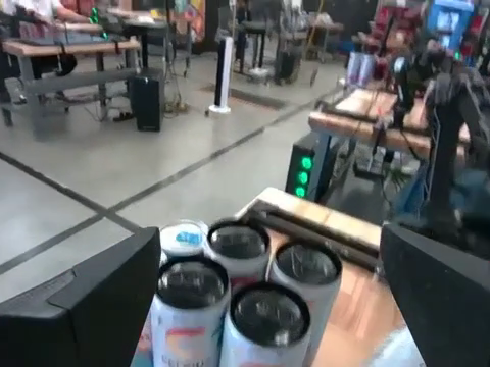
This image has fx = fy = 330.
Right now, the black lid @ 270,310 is 12.2 cm from the gripper tips.
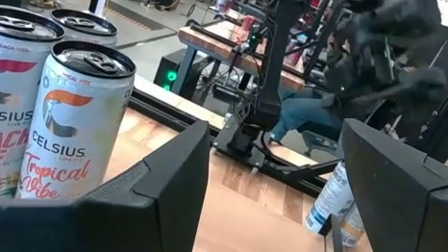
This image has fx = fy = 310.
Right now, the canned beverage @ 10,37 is 18.3 cm from the gripper tips.
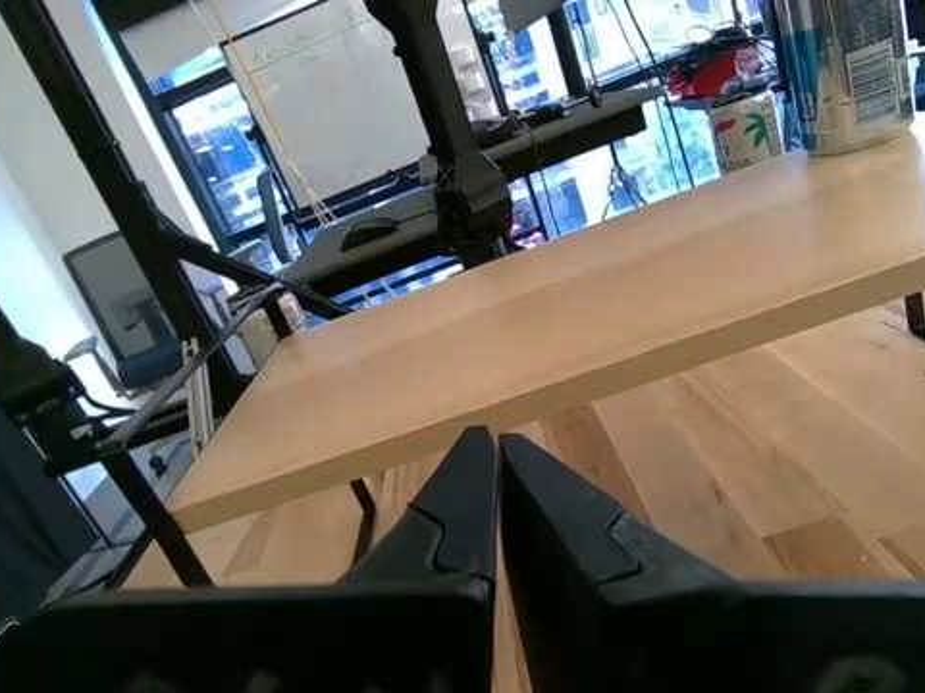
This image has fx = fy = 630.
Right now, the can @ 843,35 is 31.7 cm from the gripper tips.
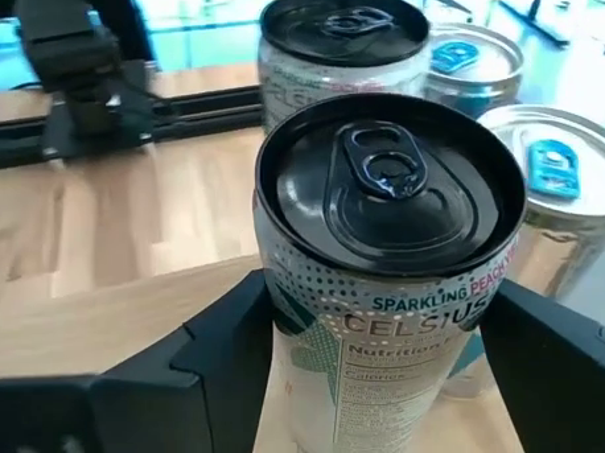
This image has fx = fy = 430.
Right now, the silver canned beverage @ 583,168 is 6.9 cm from the gripper tips.
